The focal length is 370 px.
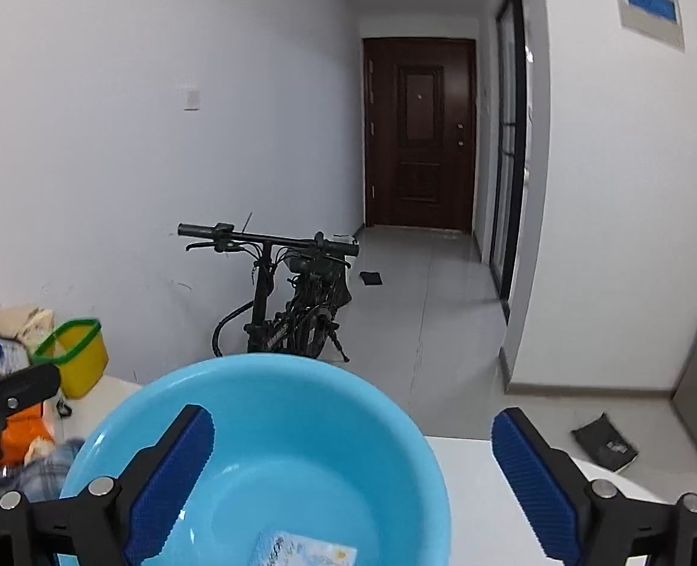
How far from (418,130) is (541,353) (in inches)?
116.98

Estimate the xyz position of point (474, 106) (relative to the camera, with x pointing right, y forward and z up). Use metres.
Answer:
(1.320, 3.418, 1.890)

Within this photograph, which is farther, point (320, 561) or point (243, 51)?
point (243, 51)

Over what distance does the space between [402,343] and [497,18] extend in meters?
2.645

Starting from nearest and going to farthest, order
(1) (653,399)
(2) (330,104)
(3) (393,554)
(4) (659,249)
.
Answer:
(3) (393,554) < (4) (659,249) < (1) (653,399) < (2) (330,104)

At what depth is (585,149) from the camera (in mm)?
1082

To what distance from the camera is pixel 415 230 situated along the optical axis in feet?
13.609

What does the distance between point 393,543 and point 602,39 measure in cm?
157.1

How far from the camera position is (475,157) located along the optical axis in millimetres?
3643

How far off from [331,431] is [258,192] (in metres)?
1.599

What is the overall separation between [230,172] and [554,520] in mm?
1610

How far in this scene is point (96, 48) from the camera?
26.35 inches

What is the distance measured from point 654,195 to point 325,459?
1514 mm

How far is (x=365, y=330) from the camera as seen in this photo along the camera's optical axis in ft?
7.037

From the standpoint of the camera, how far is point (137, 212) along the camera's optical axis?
0.980m

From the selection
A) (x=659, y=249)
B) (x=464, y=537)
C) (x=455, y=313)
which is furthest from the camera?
(x=455, y=313)

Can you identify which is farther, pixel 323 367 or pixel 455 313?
pixel 455 313

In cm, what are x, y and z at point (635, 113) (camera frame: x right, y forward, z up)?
(106.4, 95.5, 66.1)

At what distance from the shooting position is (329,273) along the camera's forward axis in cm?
167.9

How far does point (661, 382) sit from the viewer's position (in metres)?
1.307

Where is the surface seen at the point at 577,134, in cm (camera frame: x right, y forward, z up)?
(82.7, 107.3, 55.4)

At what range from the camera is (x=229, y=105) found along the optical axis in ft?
4.529

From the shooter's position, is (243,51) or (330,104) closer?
(243,51)
